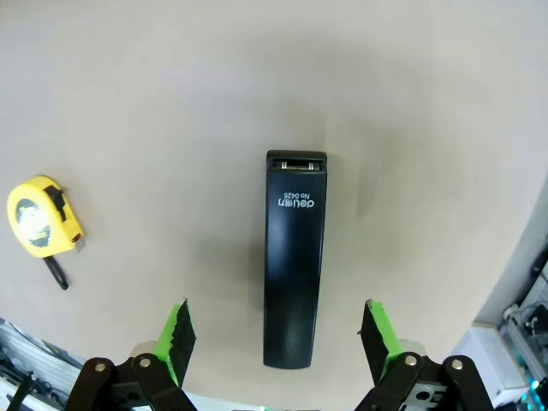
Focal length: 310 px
<question>If something is placed just right of the black stapler in the picture, is it on the side of the black stapler that faces the tape measure?</question>
<answer>No</answer>
<question>If a visual-servo error is the tape measure's pixel position minus the black stapler's, does the x part of that error point left or right?</question>
<answer>Left</answer>
